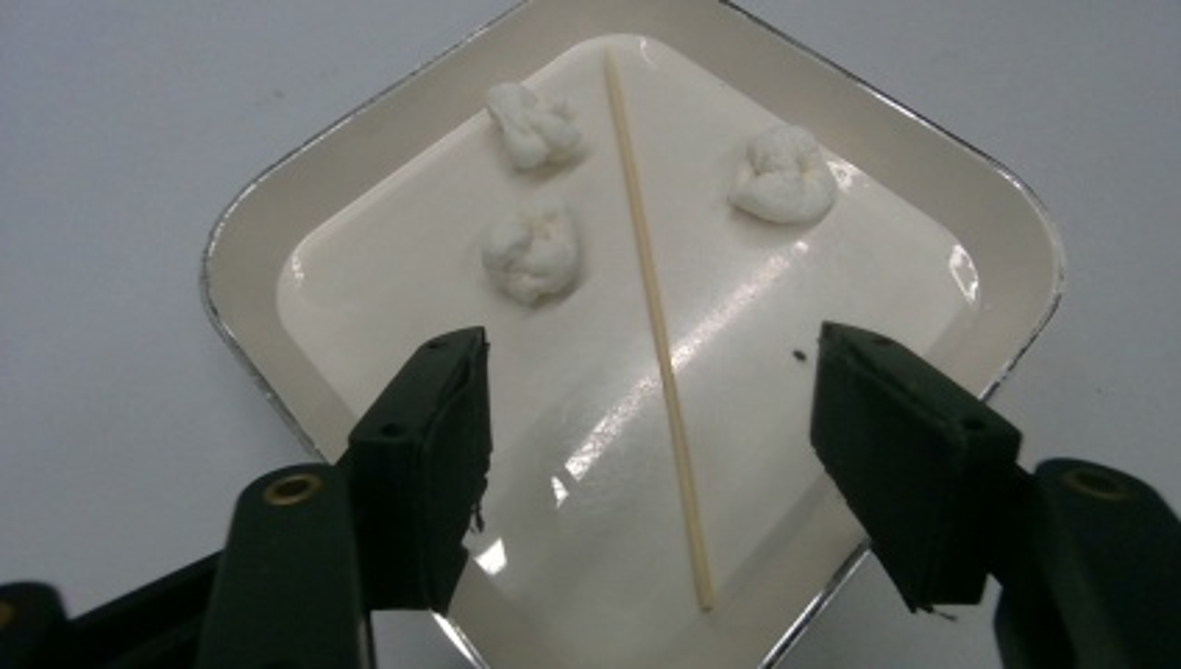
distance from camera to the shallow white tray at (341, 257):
15.4 cm
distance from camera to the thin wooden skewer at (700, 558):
12.0 cm
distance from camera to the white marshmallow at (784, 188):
14.4 cm
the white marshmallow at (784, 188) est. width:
2.3 cm
